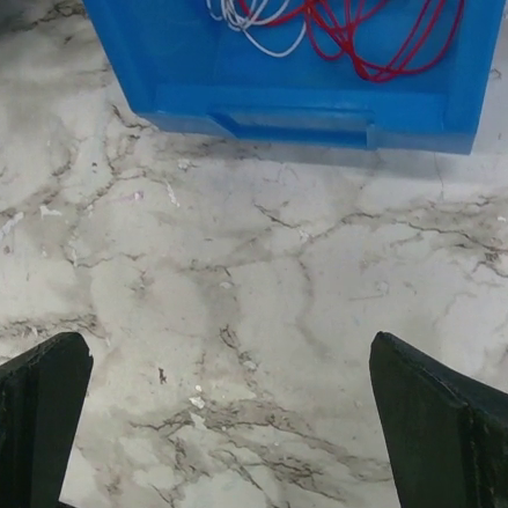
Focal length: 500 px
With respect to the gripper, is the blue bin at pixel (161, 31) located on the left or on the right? left
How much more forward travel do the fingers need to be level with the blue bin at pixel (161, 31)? 153 millimeters
